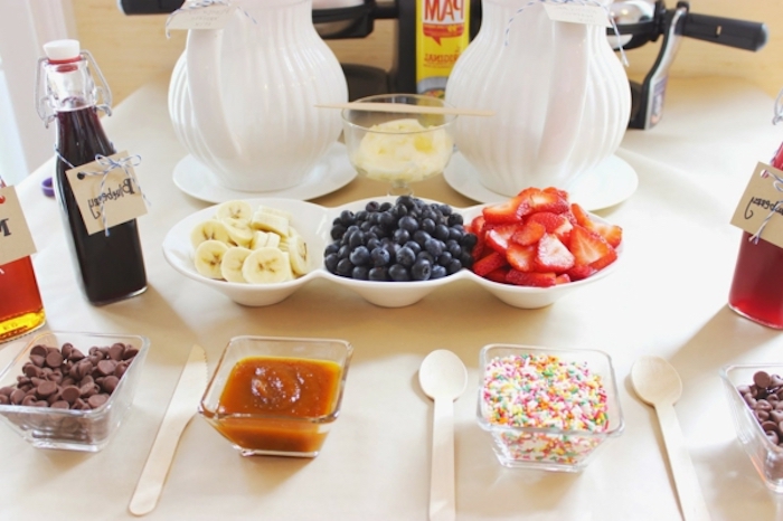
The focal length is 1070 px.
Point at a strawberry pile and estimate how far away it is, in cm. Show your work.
Position in the image: (540, 240)
Edge pixels: (468, 230), (620, 242)
Size in the image = √((620 - 468)² + (242 - 230)²) = 152 px
Real size ≈ 11.4 cm
Depth = focal length × real size / size in the image = 1070 × 11.4 / 152 = 80.2 cm
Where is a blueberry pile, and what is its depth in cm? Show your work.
Position in the image: (398, 242)
Edge pixels: (327, 246), (475, 238)
Size in the image = √((475 - 327)² + (246 - 238)²) = 148 px
Real size ≈ 11.2 cm
Depth = focal length × real size / size in the image = 1070 × 11.2 / 148 = 81.0 cm
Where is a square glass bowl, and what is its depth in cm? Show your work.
Position in the image: (277, 394)
Edge pixels: (205, 418), (347, 369)
Size in the image = √((347 - 205)² + (418 - 369)²) = 150 px
Real size ≈ 9.8 cm
Depth = focal length × real size / size in the image = 1070 × 9.8 / 150 = 69.9 cm
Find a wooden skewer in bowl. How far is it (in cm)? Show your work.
Position in the image: (412, 109)
Edge pixels: (318, 106), (492, 113)
Size in the image = √((492 - 318)² + (113 - 106)²) = 174 px
Real size ≈ 14.9 cm
Depth = focal length × real size / size in the image = 1070 × 14.9 / 174 = 91.6 cm
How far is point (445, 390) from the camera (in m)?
0.736
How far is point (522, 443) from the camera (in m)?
0.662
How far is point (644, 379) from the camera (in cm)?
73.9
